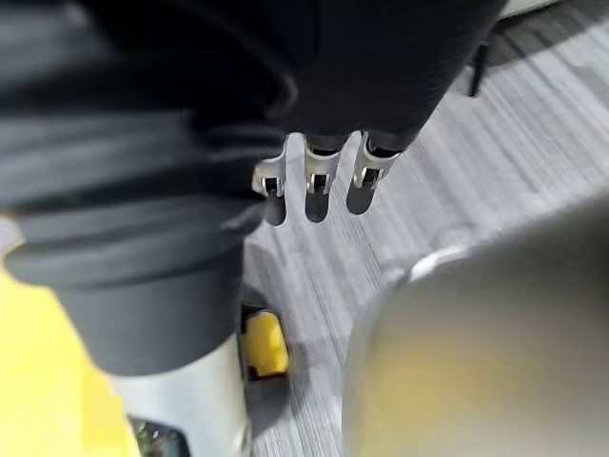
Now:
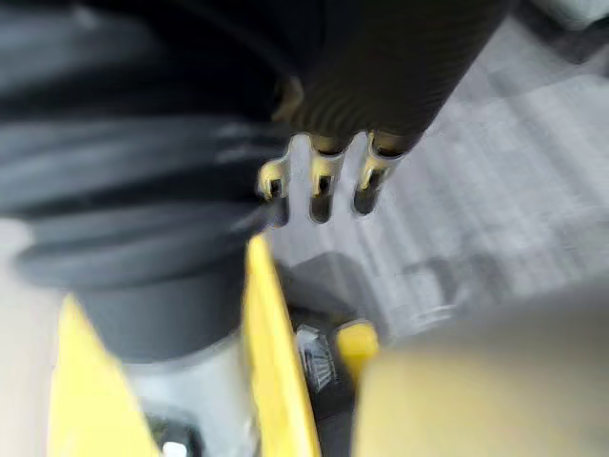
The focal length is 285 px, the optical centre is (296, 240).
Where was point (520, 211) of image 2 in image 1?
[418, 204]
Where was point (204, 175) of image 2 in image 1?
on the gripper
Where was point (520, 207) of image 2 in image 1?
[418, 200]
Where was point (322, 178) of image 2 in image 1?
on the gripper
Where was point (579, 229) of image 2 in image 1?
[463, 220]
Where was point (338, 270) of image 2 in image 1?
[264, 258]
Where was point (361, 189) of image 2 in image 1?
on the gripper
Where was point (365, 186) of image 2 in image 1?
on the gripper
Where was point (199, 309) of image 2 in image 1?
on the gripper
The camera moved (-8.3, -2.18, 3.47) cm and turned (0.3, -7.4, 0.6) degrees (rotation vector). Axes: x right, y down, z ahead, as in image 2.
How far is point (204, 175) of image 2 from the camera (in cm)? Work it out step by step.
Match in image 1: it moves with the camera, so can't triangulate
Depth ≈ 4.7 cm
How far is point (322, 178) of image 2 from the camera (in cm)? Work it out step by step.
Match in image 1: it moves with the camera, so can't triangulate
Depth ≈ 13.6 cm
